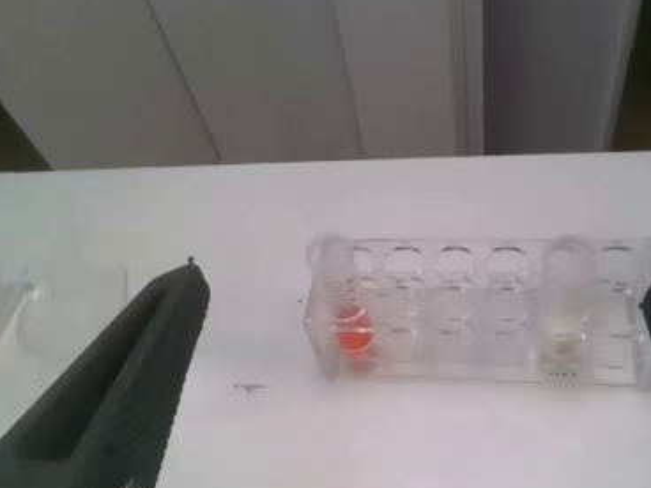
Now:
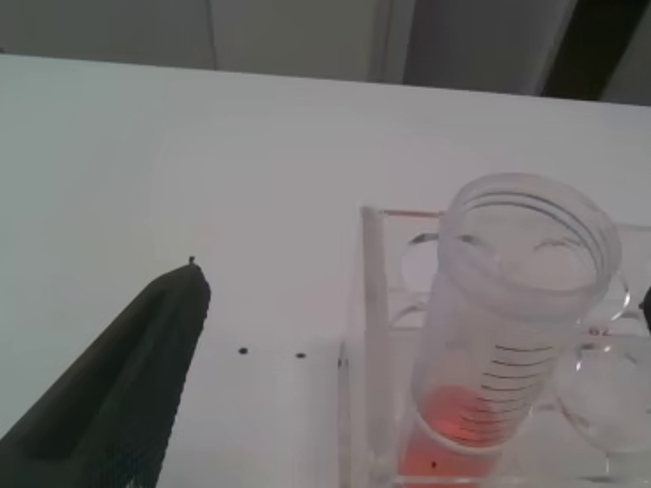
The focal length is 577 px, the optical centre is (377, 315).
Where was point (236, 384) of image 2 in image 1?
[292, 313]
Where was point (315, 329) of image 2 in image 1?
hidden
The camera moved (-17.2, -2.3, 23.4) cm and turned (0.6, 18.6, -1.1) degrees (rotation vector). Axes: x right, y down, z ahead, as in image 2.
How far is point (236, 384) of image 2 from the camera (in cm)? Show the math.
Same point in image 1: (292, 313)
Lens distortion: small
With the camera's turn undone = (292, 313) rotated by (-0.6, -18.6, 1.1) degrees = (83, 315)
Disparity in x = 83 - 236 = -153 px
Pixels from centre = 83 - 377 = -294 px
Depth = (focal length × move right - pixels from centre × move ahead) / disparity = (577 × (-17.2) - (-294) × 23.4) / (-153) = (-9924.4 - (-6879.6)) / (-153) = -3044.8 / (-153) = 19.9 cm
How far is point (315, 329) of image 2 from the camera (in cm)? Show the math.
Same point in image 1: hidden, so can't triangulate
Estimated depth ≈ 21.7 cm
